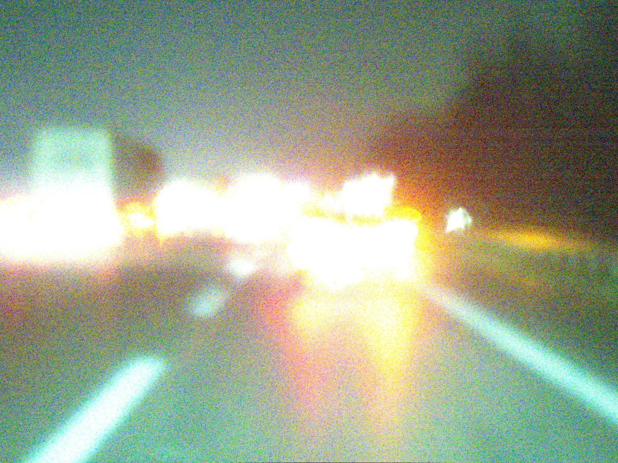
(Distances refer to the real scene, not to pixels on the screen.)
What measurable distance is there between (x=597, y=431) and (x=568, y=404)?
1.17 m

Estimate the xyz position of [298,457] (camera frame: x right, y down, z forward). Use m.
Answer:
(-0.06, 1.36, 8.01)

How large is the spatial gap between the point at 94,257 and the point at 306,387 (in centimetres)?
3219

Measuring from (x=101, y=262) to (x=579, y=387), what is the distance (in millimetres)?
32363

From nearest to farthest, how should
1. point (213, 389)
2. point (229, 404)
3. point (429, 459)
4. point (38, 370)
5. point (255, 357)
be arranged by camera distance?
point (429, 459)
point (229, 404)
point (213, 389)
point (38, 370)
point (255, 357)

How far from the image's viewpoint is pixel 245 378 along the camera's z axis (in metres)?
11.9

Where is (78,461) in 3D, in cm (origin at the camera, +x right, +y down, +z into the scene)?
(-137, 136, 789)

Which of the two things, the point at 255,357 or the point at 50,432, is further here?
the point at 255,357

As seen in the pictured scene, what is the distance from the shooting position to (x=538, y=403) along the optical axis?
1019 cm

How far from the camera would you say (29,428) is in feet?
29.8

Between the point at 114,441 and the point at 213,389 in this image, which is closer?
the point at 114,441

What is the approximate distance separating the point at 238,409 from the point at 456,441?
1.93m

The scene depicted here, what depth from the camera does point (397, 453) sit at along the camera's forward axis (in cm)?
813

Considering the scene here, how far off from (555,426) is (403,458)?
161cm

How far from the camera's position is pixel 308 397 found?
411 inches

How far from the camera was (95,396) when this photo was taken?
34.0ft

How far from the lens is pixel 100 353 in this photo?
13.8 meters

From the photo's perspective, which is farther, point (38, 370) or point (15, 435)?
point (38, 370)

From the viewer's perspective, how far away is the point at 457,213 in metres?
50.3

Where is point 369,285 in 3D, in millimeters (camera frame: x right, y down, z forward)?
(965, 854, 20932)

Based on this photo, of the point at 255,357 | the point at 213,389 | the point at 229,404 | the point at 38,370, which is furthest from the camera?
the point at 255,357

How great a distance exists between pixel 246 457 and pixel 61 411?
241cm

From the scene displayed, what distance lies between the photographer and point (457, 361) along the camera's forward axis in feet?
42.3
